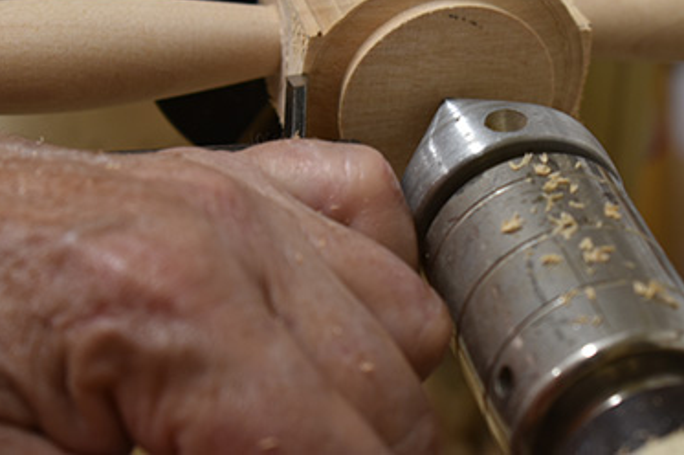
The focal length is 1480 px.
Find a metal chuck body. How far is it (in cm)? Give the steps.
Location: (558, 285)
Edge pixels: (441, 109), (657, 435)
Apparent span = √((657 − 441)² + (435 − 109)²) = 391 px
True span ≈ 7.3 cm
Depth = focal length × true span ÷ apparent span = 1480 × 7.3 ÷ 391 = 27.6 cm
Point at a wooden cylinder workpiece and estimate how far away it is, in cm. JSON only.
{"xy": [419, 10], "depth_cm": 30.3}
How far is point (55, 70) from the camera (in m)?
0.296
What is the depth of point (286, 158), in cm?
29.6
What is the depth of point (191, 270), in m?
0.252
